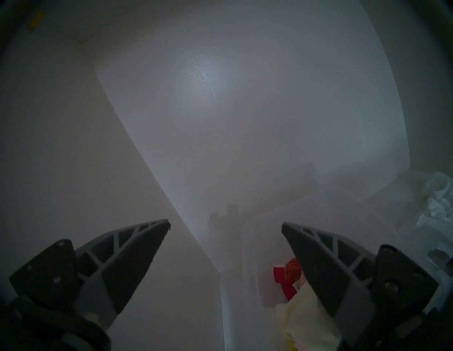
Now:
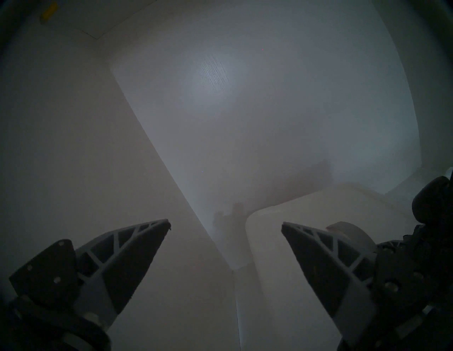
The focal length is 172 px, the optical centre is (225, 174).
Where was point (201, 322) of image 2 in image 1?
[185, 327]
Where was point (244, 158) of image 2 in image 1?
[230, 162]
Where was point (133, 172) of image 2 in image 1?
[115, 177]
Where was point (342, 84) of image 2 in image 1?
[328, 88]
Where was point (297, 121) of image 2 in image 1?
[282, 125]
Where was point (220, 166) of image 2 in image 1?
[206, 170]
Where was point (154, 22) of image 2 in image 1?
[140, 26]
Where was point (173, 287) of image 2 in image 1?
[155, 293]
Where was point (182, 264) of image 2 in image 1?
[165, 270]
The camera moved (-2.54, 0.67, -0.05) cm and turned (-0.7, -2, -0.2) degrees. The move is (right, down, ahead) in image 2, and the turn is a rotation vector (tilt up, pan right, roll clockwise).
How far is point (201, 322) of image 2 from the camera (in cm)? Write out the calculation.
Match in image 1: (185, 327)
Lens distortion: too large to triangulate
Depth by eye ≈ 32.2 cm
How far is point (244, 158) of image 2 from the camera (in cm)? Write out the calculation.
Match in image 1: (230, 162)
Lens distortion: small
Without the rotation = (230, 162) rotated by (0.7, 2, 0.2) degrees = (236, 160)
Disparity in x = 236 - 244 = -8 px, too small to triangulate
Depth by eye ≈ 54.1 cm
